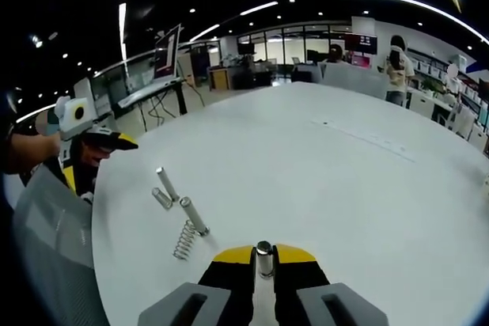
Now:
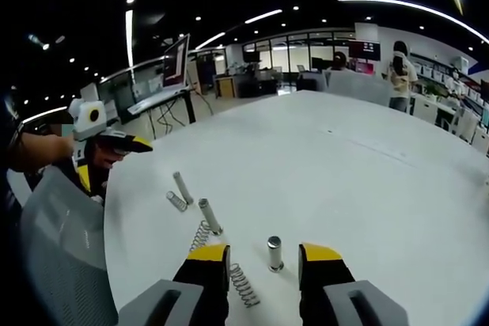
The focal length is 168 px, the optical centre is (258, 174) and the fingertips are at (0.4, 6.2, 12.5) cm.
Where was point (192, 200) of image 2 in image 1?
[178, 197]
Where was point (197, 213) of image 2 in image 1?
[182, 211]
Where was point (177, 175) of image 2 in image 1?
[162, 172]
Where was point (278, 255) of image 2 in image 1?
[267, 262]
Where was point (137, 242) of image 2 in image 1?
[123, 242]
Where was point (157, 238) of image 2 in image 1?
[142, 238]
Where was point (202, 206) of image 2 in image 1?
[184, 205]
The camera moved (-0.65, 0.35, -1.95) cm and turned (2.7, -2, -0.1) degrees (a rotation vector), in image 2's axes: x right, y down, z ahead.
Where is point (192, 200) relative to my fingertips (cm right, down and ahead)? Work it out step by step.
Same point in image 1: (178, 197)
Lens distortion: small
Corrected for the turn = (178, 197) rotated by (-2.7, 2, 0.1) degrees = (184, 205)
Shift in x = 184 − 192 = -8 px, too small to triangulate
Depth by eye ≈ 26.2 cm
Right of the camera ≈ -10.9 cm
Down from the camera ≈ 4.4 cm
From the fingertips = (right, down, depth) − fingertips = (-10.9, 4.4, 26.2) − (0.4, 6.2, 12.5) = (-11.3, -1.8, 13.7) cm
Is that point where the fingertips would close? no
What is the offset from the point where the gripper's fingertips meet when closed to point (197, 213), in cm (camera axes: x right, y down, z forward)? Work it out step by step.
Same point in image 1: (182, 211)
Lens distortion: small
Corrected for the turn = (182, 211) rotated by (-2.7, 2, 0.1) degrees = (188, 219)
Shift in x = 188 − 197 = -9 px, too small to triangulate
Depth by eye ≈ 24.0 cm
Right of the camera ≈ -9.3 cm
Down from the camera ≈ 6.0 cm
From the fingertips = (right, down, depth) − fingertips = (-9.3, 6.0, 24.0) − (0.4, 6.2, 12.5) = (-9.7, -0.2, 11.5) cm
Is that point where the fingertips would close? no
